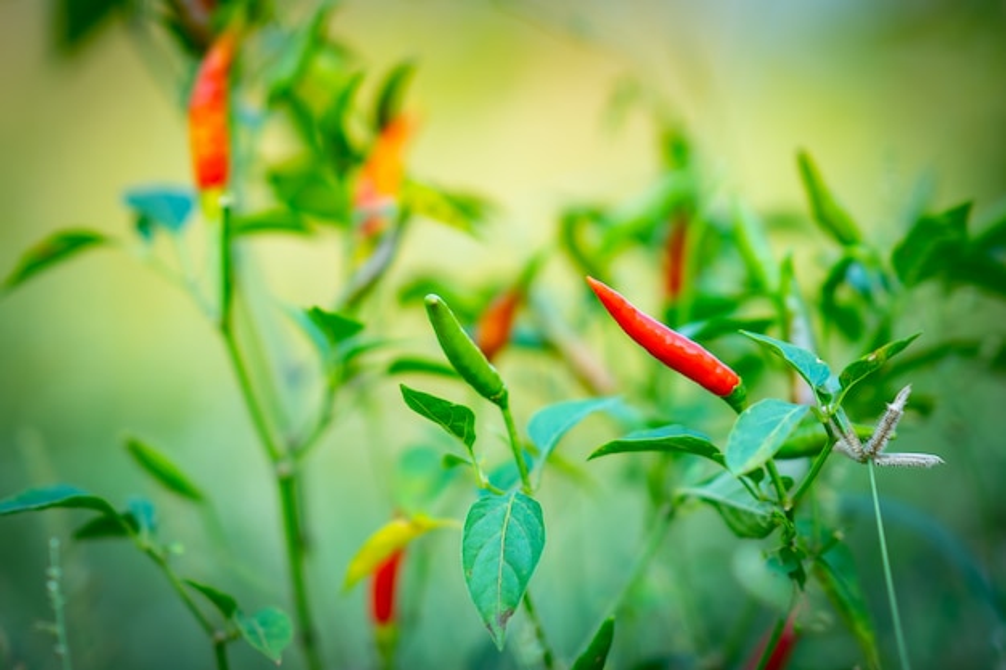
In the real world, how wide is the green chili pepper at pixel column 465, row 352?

0.007 m

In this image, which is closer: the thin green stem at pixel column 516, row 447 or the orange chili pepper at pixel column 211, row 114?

the thin green stem

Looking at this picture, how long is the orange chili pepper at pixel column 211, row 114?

0.048 m

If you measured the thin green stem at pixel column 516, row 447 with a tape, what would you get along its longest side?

0.021 m

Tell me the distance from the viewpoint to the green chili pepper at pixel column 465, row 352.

0.242 m

